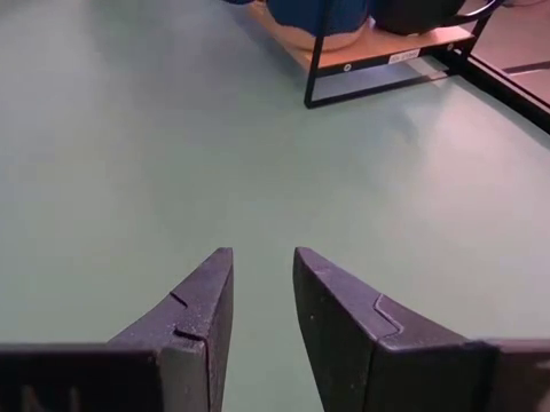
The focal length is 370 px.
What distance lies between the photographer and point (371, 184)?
0.318m

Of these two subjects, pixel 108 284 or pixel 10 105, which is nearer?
pixel 108 284

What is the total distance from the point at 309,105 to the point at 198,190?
15.7cm

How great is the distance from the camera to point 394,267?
0.874 feet

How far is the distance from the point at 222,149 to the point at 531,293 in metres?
0.251

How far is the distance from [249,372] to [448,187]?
8.88 inches

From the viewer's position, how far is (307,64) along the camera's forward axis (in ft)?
1.210

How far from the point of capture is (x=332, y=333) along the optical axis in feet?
0.258

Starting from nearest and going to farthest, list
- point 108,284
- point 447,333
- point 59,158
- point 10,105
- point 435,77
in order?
point 447,333 < point 108,284 < point 59,158 < point 10,105 < point 435,77

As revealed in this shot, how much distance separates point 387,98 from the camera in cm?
40.8

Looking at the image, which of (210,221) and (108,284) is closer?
(108,284)

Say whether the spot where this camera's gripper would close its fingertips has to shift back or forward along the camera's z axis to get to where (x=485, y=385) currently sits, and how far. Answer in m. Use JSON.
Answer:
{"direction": "back", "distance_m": 0.069}

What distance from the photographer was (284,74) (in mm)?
422

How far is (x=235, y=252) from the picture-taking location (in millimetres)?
260

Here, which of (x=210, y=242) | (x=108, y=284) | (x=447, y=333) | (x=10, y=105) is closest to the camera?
(x=447, y=333)

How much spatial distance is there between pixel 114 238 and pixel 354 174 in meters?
0.200

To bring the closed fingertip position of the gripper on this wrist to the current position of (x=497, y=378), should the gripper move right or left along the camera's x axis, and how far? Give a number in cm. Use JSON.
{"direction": "right", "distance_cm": 2.3}

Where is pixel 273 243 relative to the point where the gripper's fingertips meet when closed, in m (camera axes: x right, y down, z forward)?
(-0.001, 0.008, 0.159)

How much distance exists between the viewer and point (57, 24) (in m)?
0.466

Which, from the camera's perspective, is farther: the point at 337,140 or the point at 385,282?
the point at 337,140

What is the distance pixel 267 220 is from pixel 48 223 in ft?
0.533

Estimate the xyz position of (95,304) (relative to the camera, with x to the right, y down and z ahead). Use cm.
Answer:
(-11.3, 6.2, 22.3)

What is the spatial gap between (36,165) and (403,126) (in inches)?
13.35

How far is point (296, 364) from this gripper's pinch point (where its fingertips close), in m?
0.128

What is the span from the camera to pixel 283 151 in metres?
0.336

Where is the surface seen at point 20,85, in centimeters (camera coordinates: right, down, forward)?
(-27.2, -12.9, 36.9)

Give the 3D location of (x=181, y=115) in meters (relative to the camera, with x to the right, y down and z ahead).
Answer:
(-0.092, -0.089, 0.357)
